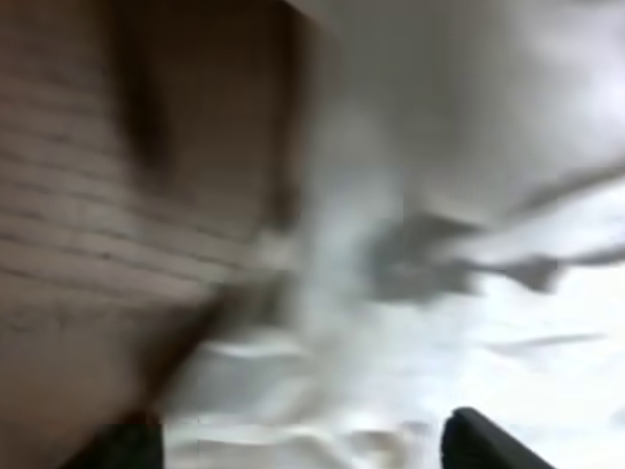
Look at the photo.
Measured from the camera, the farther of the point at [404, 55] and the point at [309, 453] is the point at [309, 453].
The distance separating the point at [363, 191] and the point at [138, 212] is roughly 60 mm.
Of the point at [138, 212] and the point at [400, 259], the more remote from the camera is the point at [400, 259].
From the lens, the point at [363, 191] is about 144 mm away.
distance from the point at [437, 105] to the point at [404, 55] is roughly 16 mm
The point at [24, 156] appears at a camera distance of 123 mm.
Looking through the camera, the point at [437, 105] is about 138 mm away.
